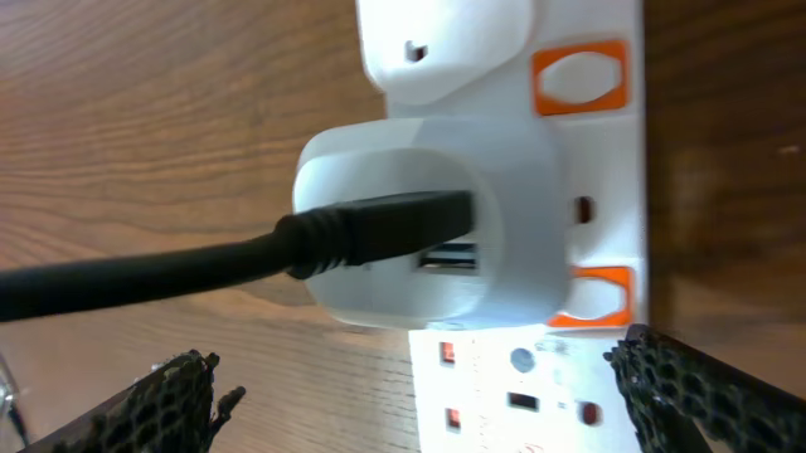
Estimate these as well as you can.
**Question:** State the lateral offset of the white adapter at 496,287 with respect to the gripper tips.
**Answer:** Measured left/right from the fingertips, the white adapter at 496,287 sits 0.7 inches to the right.

